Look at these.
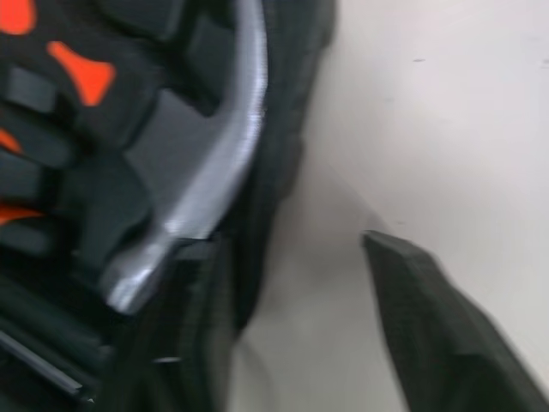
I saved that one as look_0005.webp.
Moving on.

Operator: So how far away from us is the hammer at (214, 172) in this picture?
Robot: The depth is 91 mm.
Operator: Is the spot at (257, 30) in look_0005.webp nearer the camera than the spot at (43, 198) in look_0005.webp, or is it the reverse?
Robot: The spot at (257, 30) in look_0005.webp is nearer.
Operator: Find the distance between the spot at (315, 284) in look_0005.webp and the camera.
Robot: Depth: 111 mm.
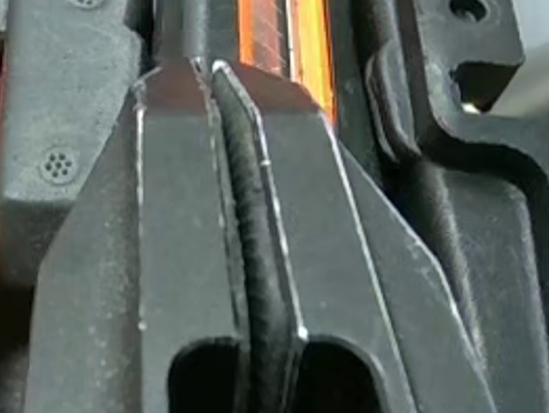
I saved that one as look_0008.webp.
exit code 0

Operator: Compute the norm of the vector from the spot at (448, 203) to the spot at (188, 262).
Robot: It's about 56 mm.
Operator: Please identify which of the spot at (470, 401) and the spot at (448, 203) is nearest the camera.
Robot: The spot at (470, 401) sits closer.
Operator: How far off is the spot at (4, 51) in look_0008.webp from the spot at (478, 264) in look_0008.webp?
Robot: About 69 mm apart.
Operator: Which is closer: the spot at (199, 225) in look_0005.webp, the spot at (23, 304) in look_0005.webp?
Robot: Should be the spot at (199, 225) in look_0005.webp.
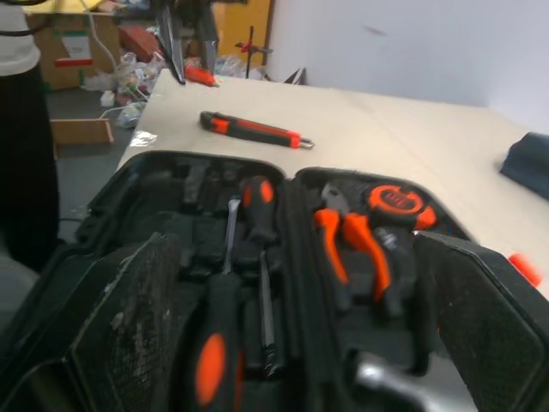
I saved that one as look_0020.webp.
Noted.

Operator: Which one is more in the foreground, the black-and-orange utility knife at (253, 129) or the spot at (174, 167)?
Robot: The spot at (174, 167), it seems.
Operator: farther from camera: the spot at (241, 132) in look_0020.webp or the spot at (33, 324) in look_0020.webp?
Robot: My answer is the spot at (241, 132) in look_0020.webp.
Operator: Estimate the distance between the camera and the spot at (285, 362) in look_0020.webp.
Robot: Roughly 181 mm from the viewpoint.
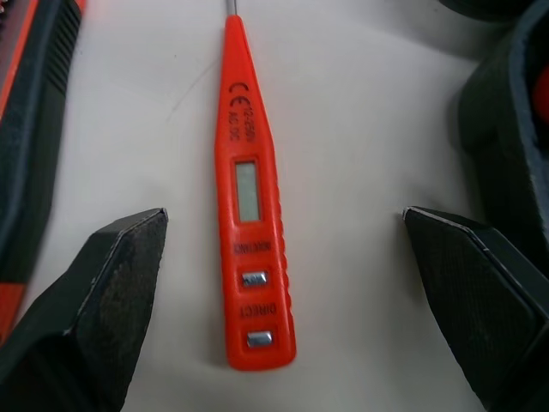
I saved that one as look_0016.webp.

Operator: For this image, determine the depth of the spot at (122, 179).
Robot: About 103 mm.
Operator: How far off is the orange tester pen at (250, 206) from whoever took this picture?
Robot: It's roughly 93 mm from the lens.
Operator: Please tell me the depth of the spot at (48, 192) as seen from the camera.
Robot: The spot at (48, 192) sits about 98 mm away.
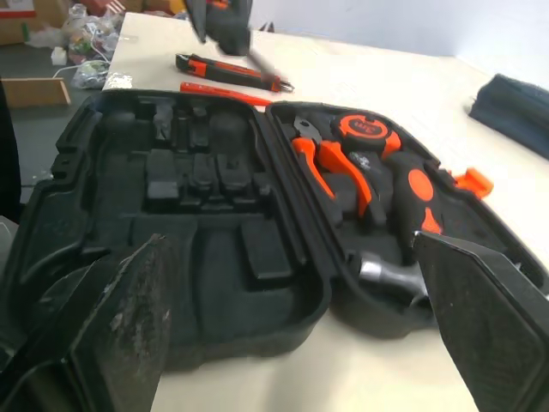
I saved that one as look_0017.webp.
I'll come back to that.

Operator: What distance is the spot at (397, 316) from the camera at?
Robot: Depth: 169 mm.
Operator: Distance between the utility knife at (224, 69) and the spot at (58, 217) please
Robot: Straight line: 322 mm.
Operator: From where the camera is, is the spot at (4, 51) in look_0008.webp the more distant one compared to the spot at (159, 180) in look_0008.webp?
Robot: Yes.
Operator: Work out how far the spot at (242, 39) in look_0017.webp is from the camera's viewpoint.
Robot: Around 339 mm.
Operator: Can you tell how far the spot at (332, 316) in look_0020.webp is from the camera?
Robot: Estimated at 196 mm.
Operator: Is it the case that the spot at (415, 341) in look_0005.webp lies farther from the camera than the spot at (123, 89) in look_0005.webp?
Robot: No.
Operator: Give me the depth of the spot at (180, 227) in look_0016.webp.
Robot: The depth is 98 mm.
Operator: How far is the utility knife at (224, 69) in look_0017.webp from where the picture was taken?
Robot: Roughly 443 mm.
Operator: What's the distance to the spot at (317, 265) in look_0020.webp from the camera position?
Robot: Roughly 230 mm.
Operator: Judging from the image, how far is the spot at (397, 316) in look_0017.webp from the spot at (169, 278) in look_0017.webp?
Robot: ~125 mm
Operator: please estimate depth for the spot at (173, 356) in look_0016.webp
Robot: Depth: 89 mm.
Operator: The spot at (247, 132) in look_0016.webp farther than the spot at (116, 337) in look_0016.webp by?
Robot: Depth difference is 33 mm.
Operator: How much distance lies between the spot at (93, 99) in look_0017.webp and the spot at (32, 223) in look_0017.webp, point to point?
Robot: The distance is about 143 mm.
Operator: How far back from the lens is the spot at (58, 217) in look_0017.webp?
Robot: About 183 mm.
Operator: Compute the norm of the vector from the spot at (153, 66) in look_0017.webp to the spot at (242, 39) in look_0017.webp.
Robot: About 159 mm.
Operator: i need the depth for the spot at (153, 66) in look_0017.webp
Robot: Depth: 438 mm.
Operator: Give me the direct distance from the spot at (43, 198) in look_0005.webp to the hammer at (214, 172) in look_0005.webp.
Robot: About 70 mm apart.
